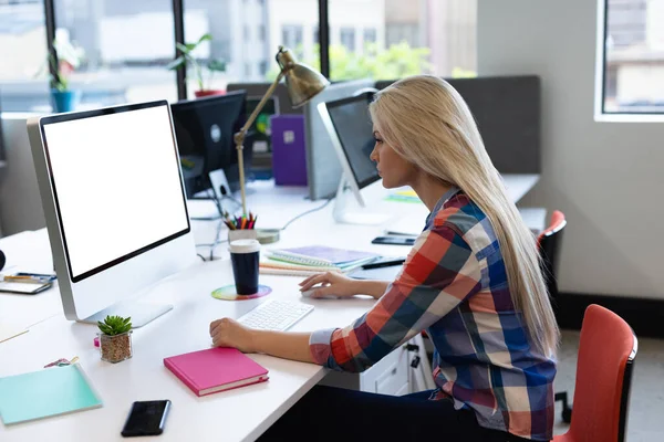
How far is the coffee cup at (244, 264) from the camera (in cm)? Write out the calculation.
Opposite edges: (244, 239), (244, 295)
True size across the view ≈ 13.6 cm
Size in pixels = 295 - 239 = 56 px
Focal length ≈ 840 px
Distance = focal length · true size / size in pixels = 840 · 13.6 / 56 = 204.0 cm
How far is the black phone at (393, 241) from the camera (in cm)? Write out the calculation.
Opposite edges: (372, 239), (414, 241)
True size across the view ≈ 12.9 cm
Size in pixels = √((414 - 372)² + (241 - 239)²) = 42 px
Distance = focal length · true size / size in pixels = 840 · 12.9 / 42 = 258.0 cm
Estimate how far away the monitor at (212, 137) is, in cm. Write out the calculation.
Opposite edges: (205, 97), (205, 190)
True size across the view ≈ 32.3 cm
Size in pixels = 190 - 97 = 93 px
Distance = focal length · true size / size in pixels = 840 · 32.3 / 93 = 291.7 cm
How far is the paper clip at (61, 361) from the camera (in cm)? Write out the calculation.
Opposite edges: (44, 365), (78, 359)
True size across the view ≈ 6.7 cm
Size in pixels = √((78 - 44)² + (365 - 359)²) = 35 px
Distance = focal length · true size / size in pixels = 840 · 6.7 / 35 = 160.8 cm
